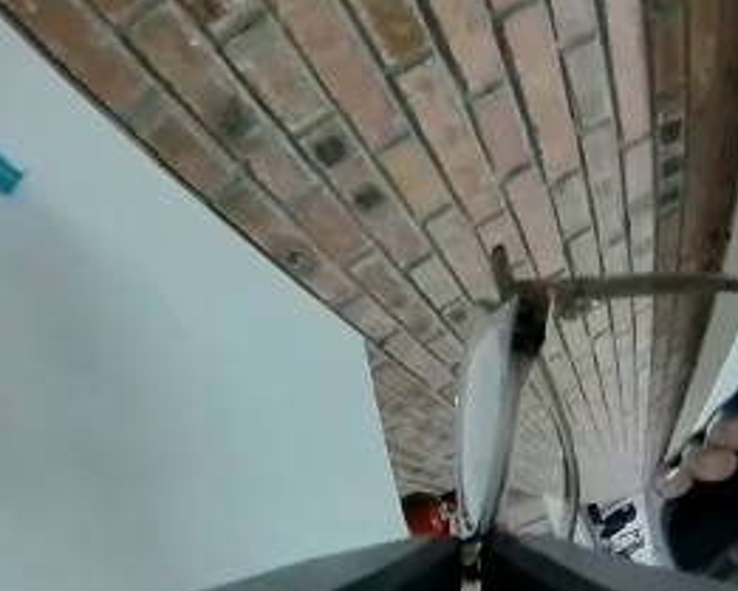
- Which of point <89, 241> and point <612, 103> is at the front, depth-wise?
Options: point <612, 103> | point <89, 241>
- point <89, 241>
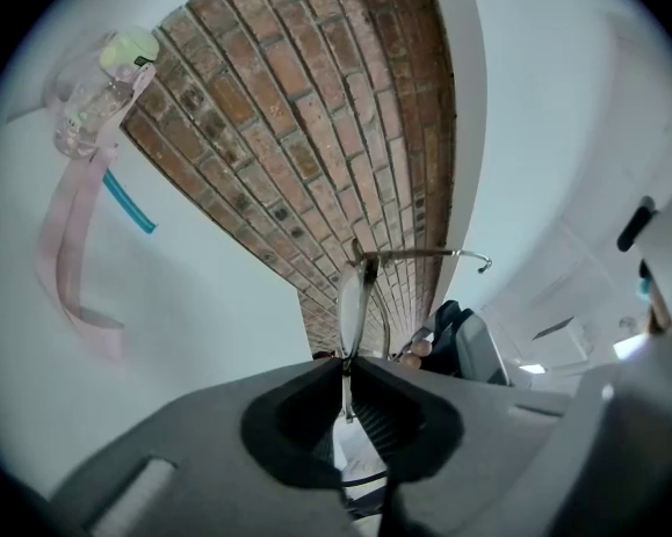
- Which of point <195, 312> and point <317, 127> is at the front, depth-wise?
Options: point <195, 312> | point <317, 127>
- point <195, 312>
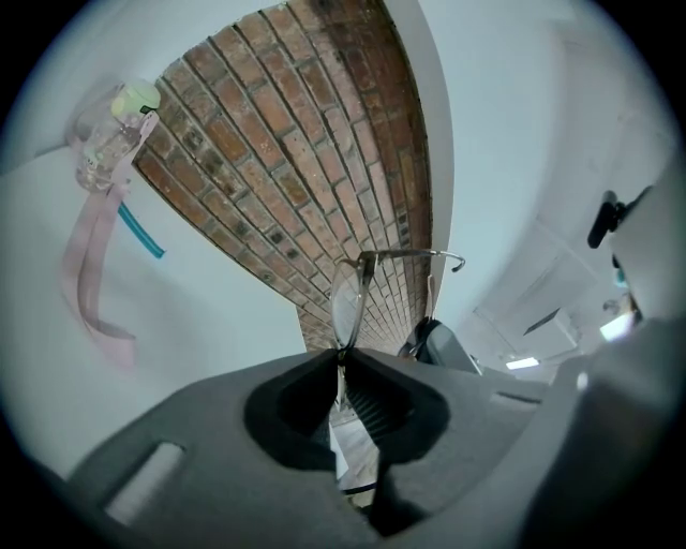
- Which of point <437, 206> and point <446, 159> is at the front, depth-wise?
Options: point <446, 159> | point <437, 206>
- point <446, 159>
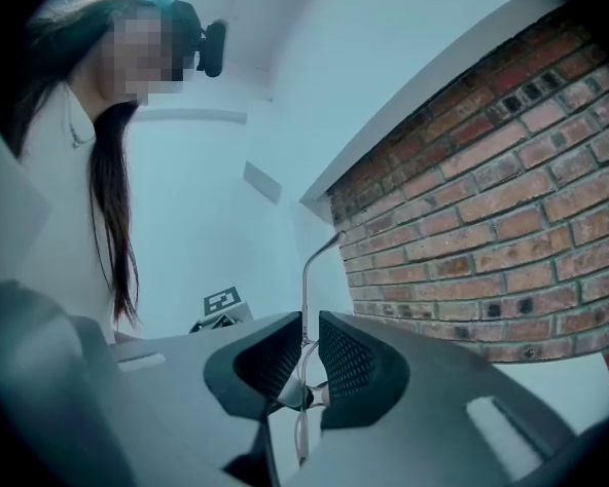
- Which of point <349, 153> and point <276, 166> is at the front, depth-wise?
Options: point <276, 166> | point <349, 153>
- point <349, 153>
